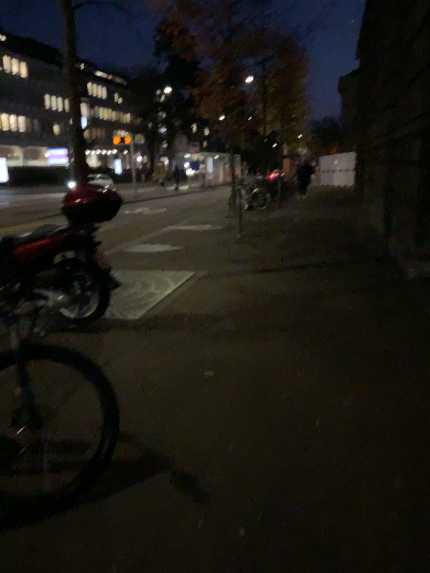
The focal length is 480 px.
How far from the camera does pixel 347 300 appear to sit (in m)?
4.75

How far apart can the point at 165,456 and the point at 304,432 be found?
711 millimetres

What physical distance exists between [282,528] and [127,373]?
1677 millimetres

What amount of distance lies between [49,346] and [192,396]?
3.17 ft

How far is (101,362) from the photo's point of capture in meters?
3.46

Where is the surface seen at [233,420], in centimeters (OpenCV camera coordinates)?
(10, 75, 257)

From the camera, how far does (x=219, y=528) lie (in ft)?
5.94

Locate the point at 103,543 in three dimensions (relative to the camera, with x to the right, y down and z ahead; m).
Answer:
(-0.41, 0.97, 1.76)

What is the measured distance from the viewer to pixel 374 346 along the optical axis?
3521mm

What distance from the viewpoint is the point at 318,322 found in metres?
4.11

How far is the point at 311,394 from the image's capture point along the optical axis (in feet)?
9.30

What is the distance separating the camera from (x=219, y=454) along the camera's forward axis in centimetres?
228

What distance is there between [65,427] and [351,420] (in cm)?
151

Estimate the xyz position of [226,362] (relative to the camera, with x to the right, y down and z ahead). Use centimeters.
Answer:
(8, 58, 335)

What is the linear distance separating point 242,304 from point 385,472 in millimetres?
2742

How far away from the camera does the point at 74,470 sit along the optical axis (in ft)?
6.74

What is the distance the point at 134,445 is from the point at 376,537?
1161 millimetres

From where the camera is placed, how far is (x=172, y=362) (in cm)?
338
